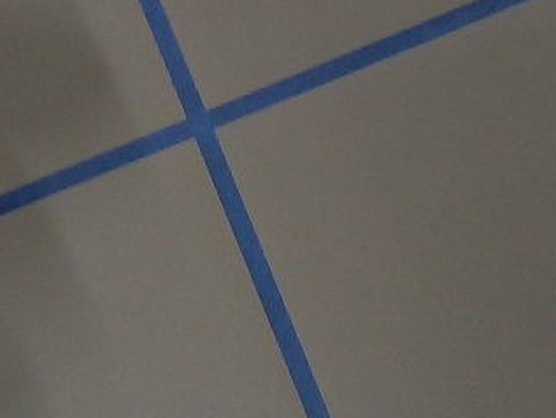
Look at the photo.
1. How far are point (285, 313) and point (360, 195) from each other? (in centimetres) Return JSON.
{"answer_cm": 6.6}
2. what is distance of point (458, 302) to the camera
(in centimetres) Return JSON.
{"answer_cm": 38.4}
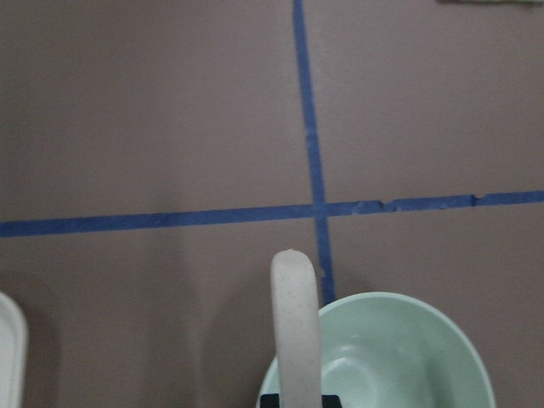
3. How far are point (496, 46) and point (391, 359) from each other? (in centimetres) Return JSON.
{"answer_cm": 31.0}
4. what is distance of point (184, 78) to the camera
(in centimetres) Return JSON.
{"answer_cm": 31.3}
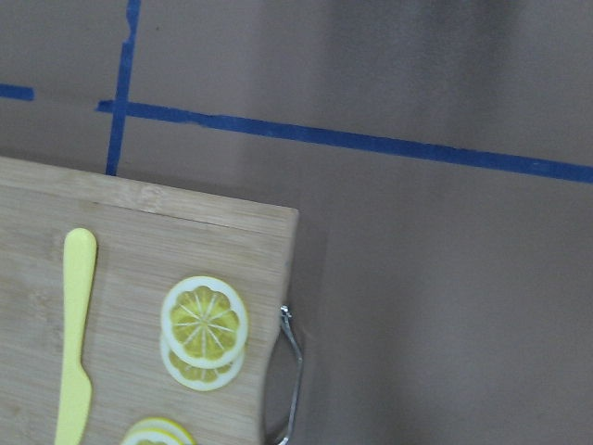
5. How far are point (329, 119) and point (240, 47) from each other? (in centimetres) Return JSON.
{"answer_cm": 7.7}
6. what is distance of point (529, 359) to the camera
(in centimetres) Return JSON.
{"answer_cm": 26.3}
